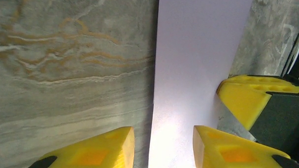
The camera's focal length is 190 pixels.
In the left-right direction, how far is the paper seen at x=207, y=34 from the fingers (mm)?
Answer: 30 mm to the right
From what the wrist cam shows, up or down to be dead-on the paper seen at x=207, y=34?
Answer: Up
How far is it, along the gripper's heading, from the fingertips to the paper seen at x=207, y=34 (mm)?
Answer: 61 mm
